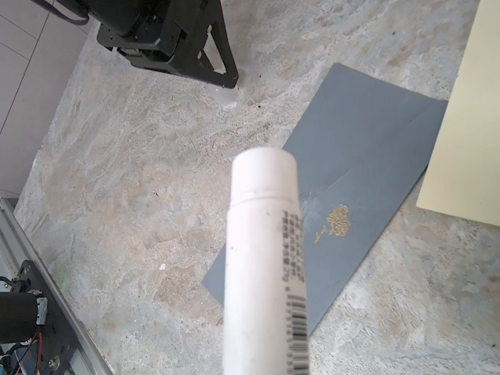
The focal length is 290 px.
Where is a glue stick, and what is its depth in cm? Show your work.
Pixel: (262, 267)
Endpoints: (223, 310), (306, 310)
Size in the image = 306 - 223 = 83 px
True size: about 2.4 cm
Distance = focal length * true size / size in the image = 290 * 2.4 / 83 = 8.4 cm
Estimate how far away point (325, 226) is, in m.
0.232
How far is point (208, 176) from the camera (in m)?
0.312
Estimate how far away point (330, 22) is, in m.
0.266
